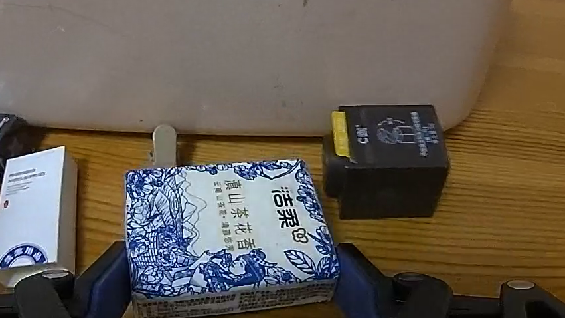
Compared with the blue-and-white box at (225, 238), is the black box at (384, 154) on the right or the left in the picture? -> Right.
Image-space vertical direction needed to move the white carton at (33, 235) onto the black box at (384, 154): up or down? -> Up.
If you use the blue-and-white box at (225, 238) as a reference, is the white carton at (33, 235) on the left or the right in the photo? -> Left.
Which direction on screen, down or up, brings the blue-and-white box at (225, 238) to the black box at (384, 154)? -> Up.
